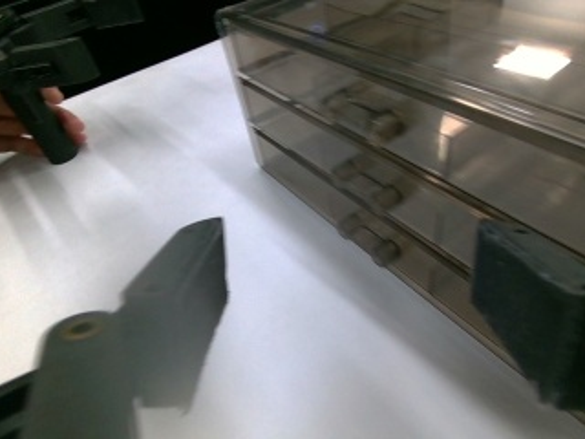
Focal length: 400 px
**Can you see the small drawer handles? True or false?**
True.

